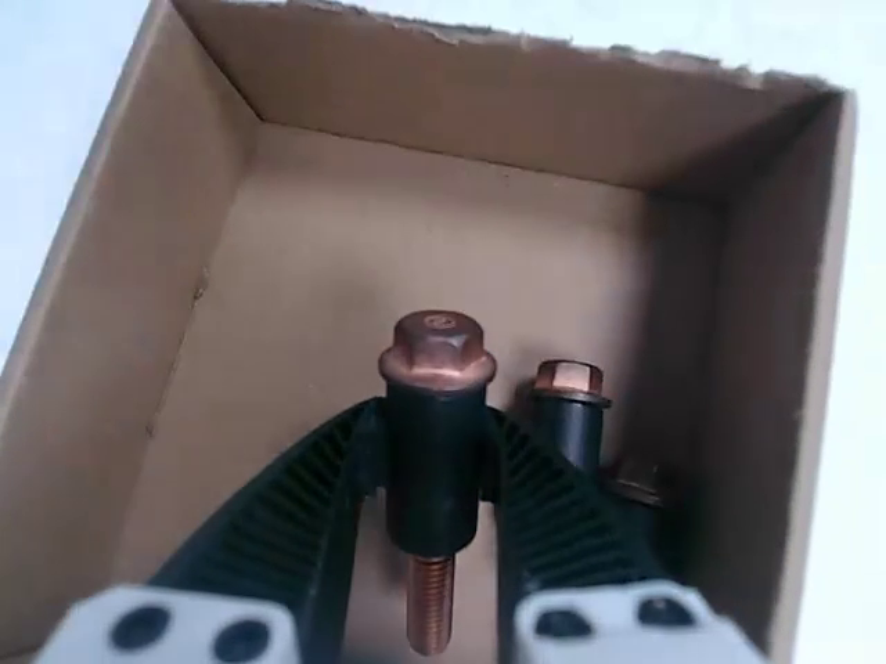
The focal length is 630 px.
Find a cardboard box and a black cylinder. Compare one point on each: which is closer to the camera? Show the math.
Cardboard box: pixel (312, 172), depth: about 20.1 cm
Black cylinder: pixel (435, 428), depth: about 11.9 cm
Depths: 11.9 < 20.1
Closer to the camera: black cylinder
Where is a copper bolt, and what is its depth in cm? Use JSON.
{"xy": [432, 574], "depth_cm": 13.3}
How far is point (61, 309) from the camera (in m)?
0.153
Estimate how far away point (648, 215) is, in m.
0.187
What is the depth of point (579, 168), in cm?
18.8
